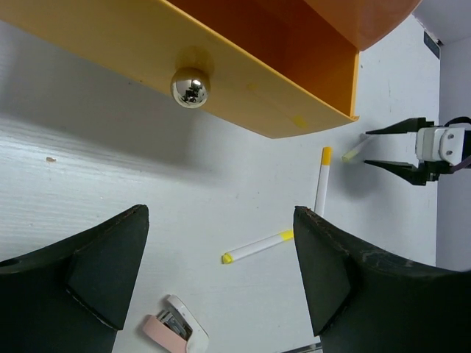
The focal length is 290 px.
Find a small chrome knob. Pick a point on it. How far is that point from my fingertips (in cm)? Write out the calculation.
Where the fingertips would meet: at (219, 211), depth ≈ 14.9 cm
Small chrome knob: at (190, 86), depth ≈ 16.1 cm
Ahead = object depth - fingertip depth = 16.1 - 14.9 = 1.2 cm
Right of the fingertips ≈ -1.7 cm
Down from the fingertips ≈ -6.9 cm
Total distance = sqrt(ahead^2 + right^2 + down^2) = sqrt(1.2^2 + (-1.7)^2 + (-6.9)^2) = 7.2 cm
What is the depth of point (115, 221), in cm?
11.6
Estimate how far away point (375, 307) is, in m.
0.064
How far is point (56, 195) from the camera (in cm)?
24.3
